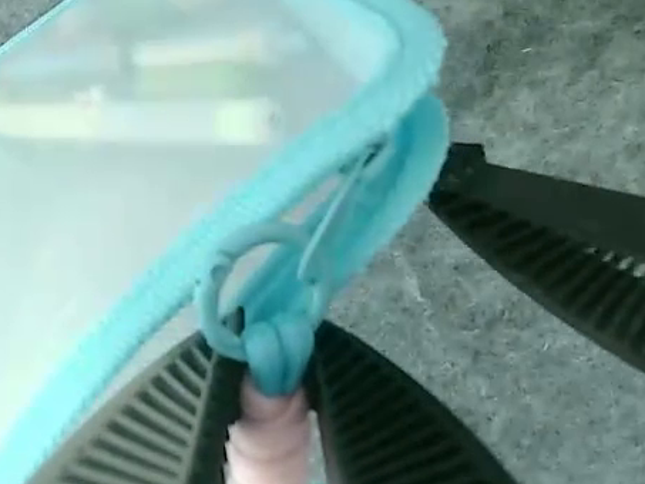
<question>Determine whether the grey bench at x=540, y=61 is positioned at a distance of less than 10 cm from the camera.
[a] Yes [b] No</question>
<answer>[b]</answer>
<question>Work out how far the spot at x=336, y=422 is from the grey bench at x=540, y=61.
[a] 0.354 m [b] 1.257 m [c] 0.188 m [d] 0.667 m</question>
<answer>[c]</answer>
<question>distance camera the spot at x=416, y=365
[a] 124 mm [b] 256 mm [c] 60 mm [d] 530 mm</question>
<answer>[b]</answer>
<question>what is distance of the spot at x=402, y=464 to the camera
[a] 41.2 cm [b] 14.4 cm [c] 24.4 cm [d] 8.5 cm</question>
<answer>[d]</answer>
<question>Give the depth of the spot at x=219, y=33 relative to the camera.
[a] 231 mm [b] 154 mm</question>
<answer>[a]</answer>
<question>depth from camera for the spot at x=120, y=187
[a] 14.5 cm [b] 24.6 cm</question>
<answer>[b]</answer>
